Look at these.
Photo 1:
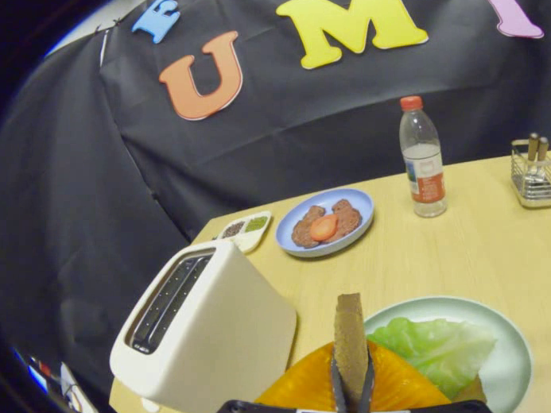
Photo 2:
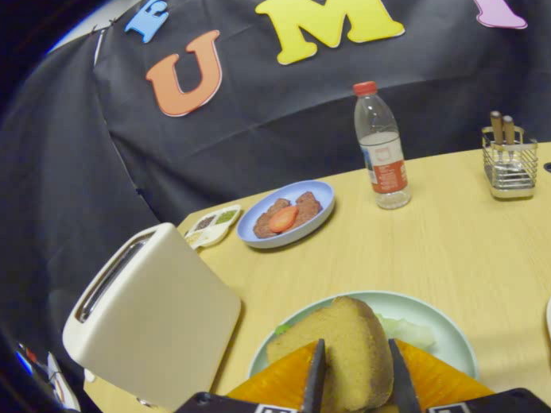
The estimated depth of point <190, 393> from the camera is 19.1 cm.
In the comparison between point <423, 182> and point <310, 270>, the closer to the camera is point <310, 270>.
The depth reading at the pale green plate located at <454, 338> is 14.2 cm.
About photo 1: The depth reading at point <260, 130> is 76.5 cm.
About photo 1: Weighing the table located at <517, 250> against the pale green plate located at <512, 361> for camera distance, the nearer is the pale green plate.
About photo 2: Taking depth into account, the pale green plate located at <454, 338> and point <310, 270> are 22.7 cm apart.
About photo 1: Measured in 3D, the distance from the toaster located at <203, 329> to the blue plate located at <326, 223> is 33.6 cm.
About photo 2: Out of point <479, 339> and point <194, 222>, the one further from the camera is point <194, 222>.
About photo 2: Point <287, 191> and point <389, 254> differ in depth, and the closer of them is point <389, 254>.
